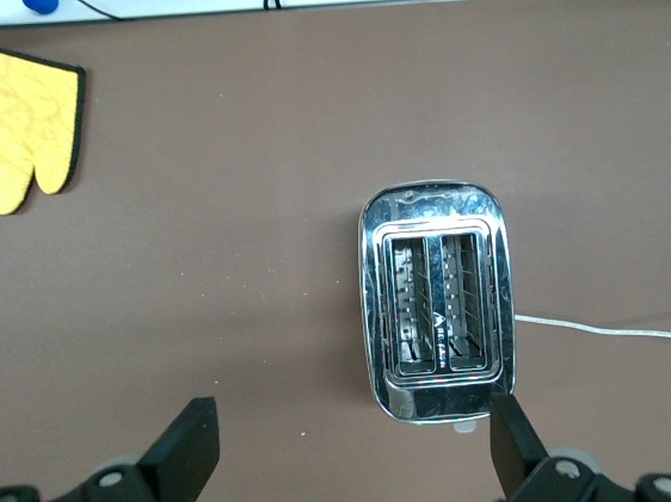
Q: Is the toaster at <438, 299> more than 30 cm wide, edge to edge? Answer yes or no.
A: no
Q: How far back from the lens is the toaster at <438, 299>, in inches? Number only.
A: 18.4
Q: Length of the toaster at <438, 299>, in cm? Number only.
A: 24.3
